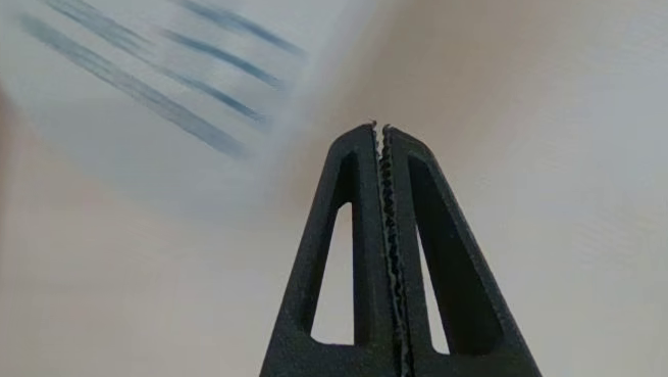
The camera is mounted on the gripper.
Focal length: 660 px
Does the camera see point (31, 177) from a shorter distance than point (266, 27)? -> no
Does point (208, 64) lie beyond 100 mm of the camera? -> yes
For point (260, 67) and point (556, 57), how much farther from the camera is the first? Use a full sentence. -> The extra depth of point (260, 67) over point (556, 57) is 30 mm.
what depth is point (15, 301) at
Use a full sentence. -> In this image, the depth of point (15, 301) is roughly 310 mm.
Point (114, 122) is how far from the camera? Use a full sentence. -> The estimated depth of point (114, 122) from the camera is 236 mm.
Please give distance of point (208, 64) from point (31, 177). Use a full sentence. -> Point (31, 177) lies at a distance from point (208, 64) of about 108 mm.
